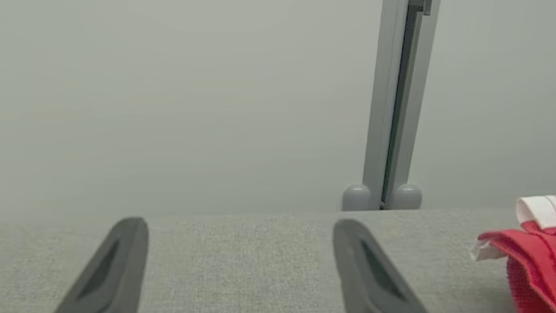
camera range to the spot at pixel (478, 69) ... 63.0 centimeters
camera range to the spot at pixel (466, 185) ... 69.7 centimeters
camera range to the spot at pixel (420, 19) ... 60.7 centimeters
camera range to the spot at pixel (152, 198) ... 68.2 centimeters
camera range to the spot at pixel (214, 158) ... 66.1 centimeters
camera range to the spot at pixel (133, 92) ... 61.9 centimeters
